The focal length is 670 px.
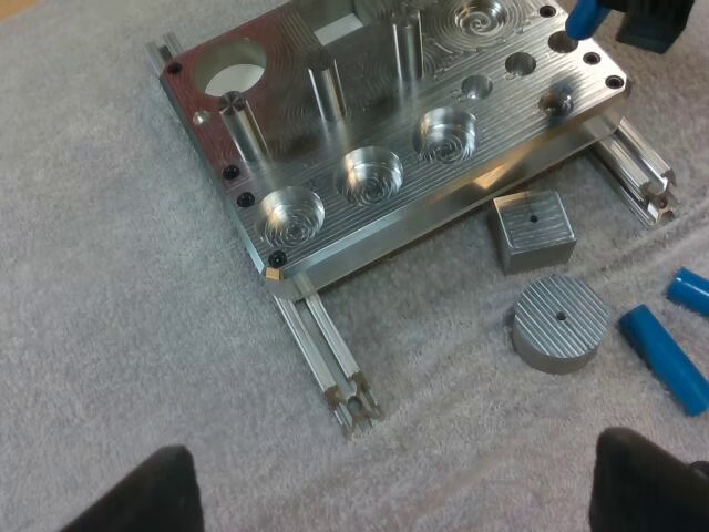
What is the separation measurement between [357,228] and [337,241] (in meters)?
0.013

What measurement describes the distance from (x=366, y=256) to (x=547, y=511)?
17.1 cm

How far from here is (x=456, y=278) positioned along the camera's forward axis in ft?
1.377

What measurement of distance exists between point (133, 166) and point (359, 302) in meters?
0.199

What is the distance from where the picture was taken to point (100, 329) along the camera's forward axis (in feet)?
1.418

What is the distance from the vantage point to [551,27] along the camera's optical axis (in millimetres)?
421

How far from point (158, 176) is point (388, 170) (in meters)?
0.179

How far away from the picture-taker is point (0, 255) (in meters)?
0.465

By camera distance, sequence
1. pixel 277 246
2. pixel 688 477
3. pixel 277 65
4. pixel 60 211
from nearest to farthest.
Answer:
pixel 688 477 < pixel 277 246 < pixel 277 65 < pixel 60 211

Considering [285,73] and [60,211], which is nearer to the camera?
[285,73]

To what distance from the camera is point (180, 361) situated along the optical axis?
417mm

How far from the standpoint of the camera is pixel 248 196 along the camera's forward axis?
1.297 ft

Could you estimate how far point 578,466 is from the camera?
36.5cm

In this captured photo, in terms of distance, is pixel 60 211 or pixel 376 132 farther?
pixel 60 211

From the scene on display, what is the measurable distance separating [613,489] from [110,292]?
40.6cm

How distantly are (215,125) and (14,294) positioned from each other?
0.177m

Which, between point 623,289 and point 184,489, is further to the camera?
point 623,289

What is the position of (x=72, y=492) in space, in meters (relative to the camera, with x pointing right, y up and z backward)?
(-0.170, -0.123, -0.390)

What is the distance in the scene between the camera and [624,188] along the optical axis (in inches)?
16.70

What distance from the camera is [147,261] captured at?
450 millimetres

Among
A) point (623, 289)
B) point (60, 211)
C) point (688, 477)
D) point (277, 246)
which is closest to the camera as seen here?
point (688, 477)

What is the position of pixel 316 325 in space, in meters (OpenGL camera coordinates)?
(-0.031, -0.027, -0.394)

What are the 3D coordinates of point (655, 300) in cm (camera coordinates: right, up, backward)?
(16.8, -1.3, -39.9)
